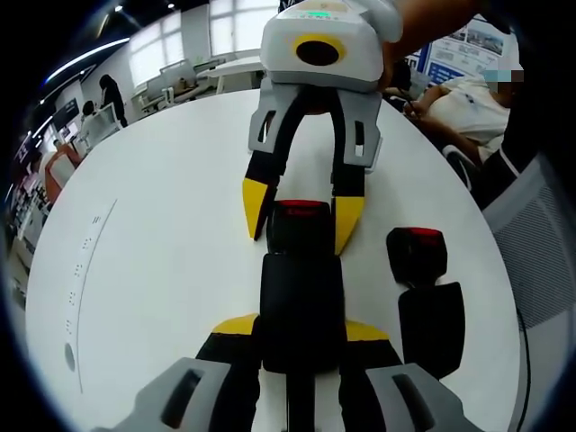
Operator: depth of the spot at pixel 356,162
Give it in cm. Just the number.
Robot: 13.2
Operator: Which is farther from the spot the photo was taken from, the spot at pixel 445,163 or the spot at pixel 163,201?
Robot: spot at pixel 445,163
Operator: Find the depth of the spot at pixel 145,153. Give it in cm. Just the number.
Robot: 25.4
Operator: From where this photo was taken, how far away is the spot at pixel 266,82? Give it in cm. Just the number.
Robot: 12.0
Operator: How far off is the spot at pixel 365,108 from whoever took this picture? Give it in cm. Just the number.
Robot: 11.8
